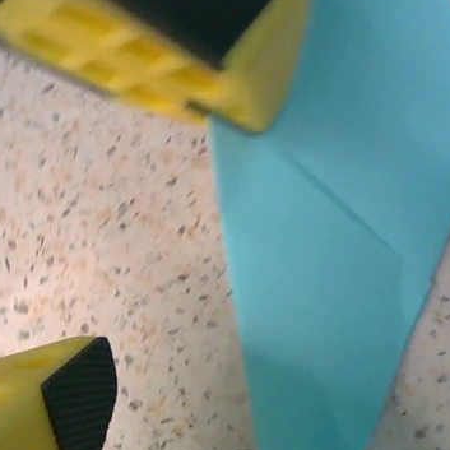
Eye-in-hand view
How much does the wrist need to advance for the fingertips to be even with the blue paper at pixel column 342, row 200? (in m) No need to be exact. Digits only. 0.08
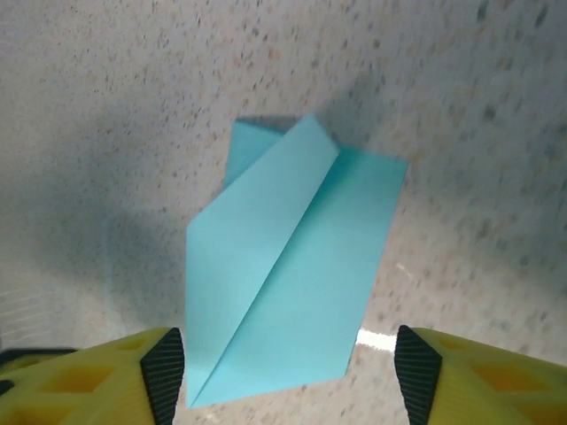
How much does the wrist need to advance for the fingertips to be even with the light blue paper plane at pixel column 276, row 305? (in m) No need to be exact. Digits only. 0.07
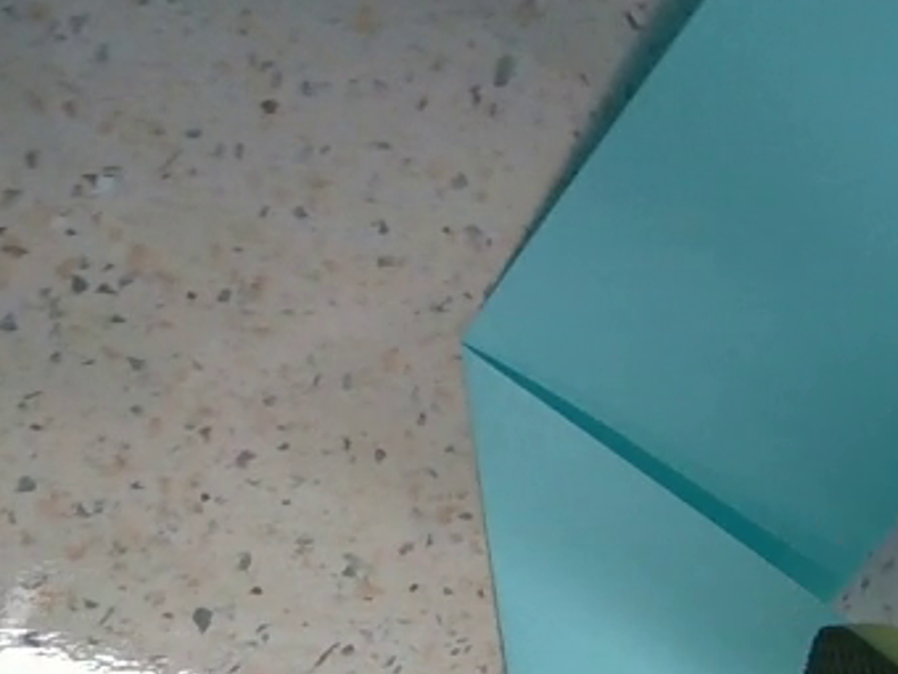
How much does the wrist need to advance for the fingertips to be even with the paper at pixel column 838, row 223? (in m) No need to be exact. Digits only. 0.12
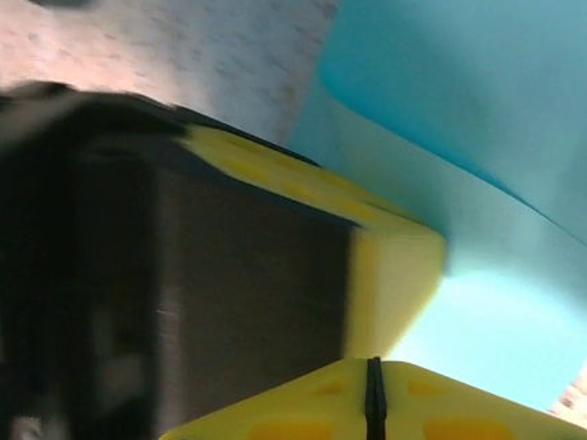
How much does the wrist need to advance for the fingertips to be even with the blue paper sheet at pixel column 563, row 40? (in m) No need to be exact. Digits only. 0.04
